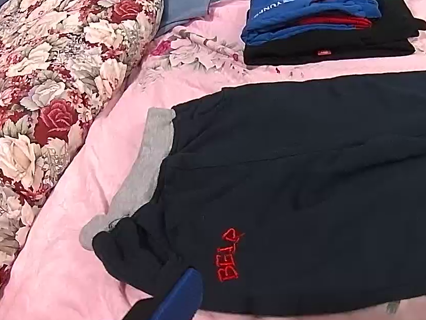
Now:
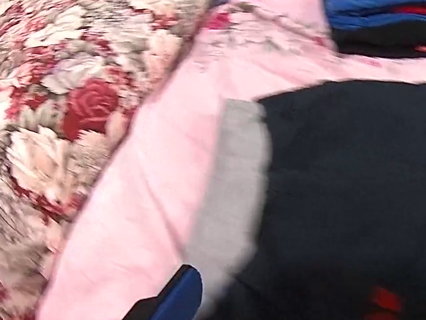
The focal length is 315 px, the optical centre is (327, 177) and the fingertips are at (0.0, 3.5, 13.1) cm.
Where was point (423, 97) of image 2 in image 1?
[309, 92]
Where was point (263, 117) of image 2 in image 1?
[172, 118]
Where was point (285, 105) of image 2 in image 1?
[193, 109]
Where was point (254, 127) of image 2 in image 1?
[165, 126]
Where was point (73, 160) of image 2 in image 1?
[42, 158]
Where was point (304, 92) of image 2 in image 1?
[208, 97]
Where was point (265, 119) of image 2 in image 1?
[173, 120]
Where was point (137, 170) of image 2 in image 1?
[88, 166]
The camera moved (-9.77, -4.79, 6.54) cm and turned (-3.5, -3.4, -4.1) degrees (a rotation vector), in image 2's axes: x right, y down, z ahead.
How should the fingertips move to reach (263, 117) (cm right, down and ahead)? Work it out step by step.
In image 1: (172, 118)
Lens distortion: too large to triangulate
Depth ≈ 28.5 cm
Right of the camera ≈ -6.0 cm
Down from the camera ≈ -5.6 cm
Offset = (right, down, depth) - fingertips = (-6.0, -5.6, 28.5) - (0.0, 3.5, 13.1) = (-6.0, -9.1, 15.4) cm
Between the fingers? no
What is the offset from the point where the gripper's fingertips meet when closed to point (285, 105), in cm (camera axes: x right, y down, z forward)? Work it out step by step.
In image 1: (193, 109)
Lens distortion: too large to triangulate
Depth ≈ 30.0 cm
Right of the camera ≈ -4.1 cm
Down from the camera ≈ -7.1 cm
Offset = (right, down, depth) - fingertips = (-4.1, -7.1, 30.0) - (0.0, 3.5, 13.1) = (-4.1, -10.6, 16.9) cm
Between the fingers? no
